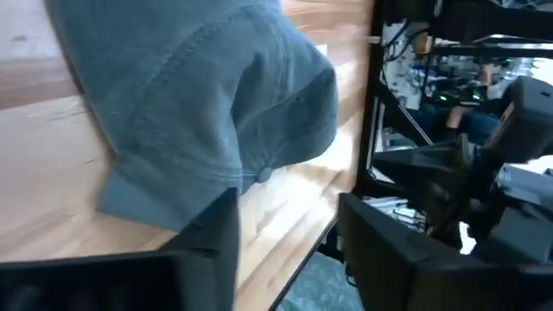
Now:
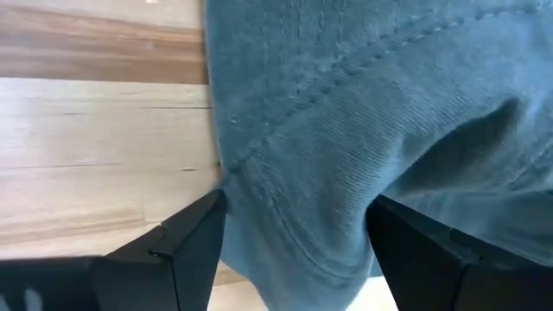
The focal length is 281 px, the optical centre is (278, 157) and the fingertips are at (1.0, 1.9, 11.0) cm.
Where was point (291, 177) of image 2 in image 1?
[172, 130]
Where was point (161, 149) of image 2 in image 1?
[62, 152]
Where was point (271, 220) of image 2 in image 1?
[169, 162]
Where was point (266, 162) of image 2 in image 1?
[151, 129]
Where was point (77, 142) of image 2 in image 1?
out of view
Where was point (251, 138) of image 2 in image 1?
[133, 119]
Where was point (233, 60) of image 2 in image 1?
[100, 70]
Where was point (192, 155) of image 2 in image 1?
[87, 150]
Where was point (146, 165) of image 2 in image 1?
[54, 168]
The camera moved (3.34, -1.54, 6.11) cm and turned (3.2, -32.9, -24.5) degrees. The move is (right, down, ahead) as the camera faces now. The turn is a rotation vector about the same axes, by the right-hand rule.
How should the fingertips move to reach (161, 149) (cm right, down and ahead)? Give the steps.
Match in image 1: (62, 152)
Lens distortion: small
Without the rotation = (62, 152) rotated by (-3.2, 32.9, 24.5) degrees = (265, 126)
Parallax in x = 265 - 161 = 104 px
Pixels from centre = 265 - 278 = -13 px
Depth = (focal length * move right - pixels from centre * move ahead) / parallax = (281 * 3.34 - (-13) * 6.11) / 104 = (938.54 - (-79.43)) / 104 = 1017.97 / 104 = 9.8 cm
Right of the camera = (x - centre x) * depth / focal length = (161 - 278) * 9.8 / 281 = -4.1 cm
Down from the camera = (y - centre y) * depth / focal length = (149 - 157) * 9.8 / 281 = -0.3 cm
Offset = (right, down, depth) - fingertips = (-4.1, -0.3, 9.8) - (1.0, 1.9, 11.0) = (-5.1, -2.2, -1.2) cm
Between the fingers? no
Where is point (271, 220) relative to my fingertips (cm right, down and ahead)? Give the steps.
Match in image 1: (169, 162)
Lens distortion: small
Without the rotation = (169, 162) rotated by (-3.2, 32.9, 24.5) degrees = (335, 167)
Parallax in x = 335 - 271 = 64 px
Pixels from centre = 335 - 278 = 57 px
Depth = (focal length * move right - pixels from centre * move ahead) / parallax = (281 * 3.34 - 57 * 6.11) / 64 = (938.54 - 348.27) / 64 = 590.27 / 64 = 9.2 cm
Right of the camera = (x - centre x) * depth / focal length = (271 - 278) * 9.2 / 281 = -0.2 cm
Down from the camera = (y - centre y) * depth / focal length = (220 - 157) * 9.2 / 281 = 2.1 cm
Offset = (right, down, depth) - fingertips = (-0.2, 2.1, 9.2) - (1.0, 1.9, 11.0) = (-1.2, 0.2, -1.8) cm
Between the fingers? yes
